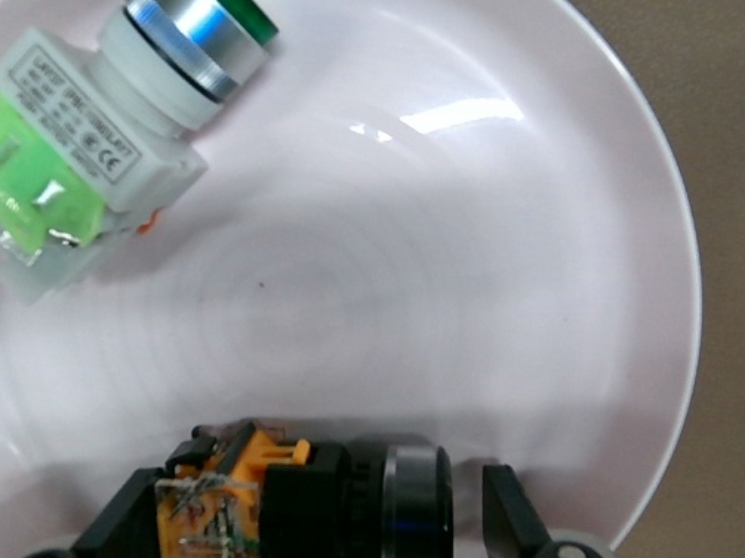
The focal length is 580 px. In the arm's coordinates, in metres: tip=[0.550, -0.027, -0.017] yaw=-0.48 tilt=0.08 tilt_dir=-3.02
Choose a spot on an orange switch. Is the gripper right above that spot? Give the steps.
Orange switch: pixel (307, 529)
Where the gripper would land: (323, 480)
Gap right in the image ≈ 0.001 m
Gap up in the image ≈ 0.009 m (measured in the arm's xy plane; from this camera angle, the point appears below the landing spot)
Image right, in the arm's axes = (cos(yaw), sin(yaw)) = (cos(-0.48), sin(-0.48)) = (0.887, -0.462)
Image up, in the arm's axes = (-sin(yaw), cos(yaw)) = (0.462, 0.887)
Move = gap right × image right + gap up × image up = 0.001 × (0.887, -0.462) + 0.009 × (0.462, 0.887) = (0.005, 0.008) m
New position = tip + move = (0.550, -0.027) + (0.005, 0.008) = (0.555, -0.019) m
Length of the move = √(0.005² + 0.008²) = 0.009 m
Lined up (within 0.02 m)? 0.009 < 0.02, so yes
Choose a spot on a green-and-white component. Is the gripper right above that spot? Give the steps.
Green-and-white component: pixel (92, 151)
Where the gripper would land: (323, 480)
Gap right in the image ≈ -0.039 m
Gap up in the image ≈ 0.090 m
Image right, in the arm's axes = (cos(yaw), sin(yaw)) = (cos(-0.48), sin(-0.48)) = (0.887, -0.462)
Image up, in the arm's axes = (-sin(yaw), cos(yaw)) = (0.462, 0.887)
Move = gap right × image right + gap up × image up = -0.039 × (0.887, -0.462) + 0.090 × (0.462, 0.887) = (0.007, 0.098) m
New position = tip + move = (0.550, -0.027) + (0.007, 0.098) = (0.557, 0.071) m
Length of the move = √(0.007² + 0.098²) = 0.098 m
Lined up (within 0.02 m)? 0.098 ≥ 0.02, so no
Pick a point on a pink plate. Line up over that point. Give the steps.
Pink plate: pixel (581, 284)
Where the gripper would land: (323, 480)
Gap right in the image ≈ 0.065 m
Gap up in the image ≈ 0.059 m
Image right, in the arm's axes = (cos(yaw), sin(yaw)) = (cos(-0.48), sin(-0.48)) = (0.887, -0.462)
Image up, in the arm's axes = (-sin(yaw), cos(yaw)) = (0.462, 0.887)
Move = gap right × image right + gap up × image up = 0.065 × (0.887, -0.462) + 0.059 × (0.462, 0.887) = (0.085, 0.022) m
New position = tip + move = (0.550, -0.027) + (0.085, 0.022) = (0.635, -0.005) m
Length of the move = √(0.085² + 0.022²) = 0.088 m
Already lined up (within 0.02 m)? 0.088 ≥ 0.02, so no
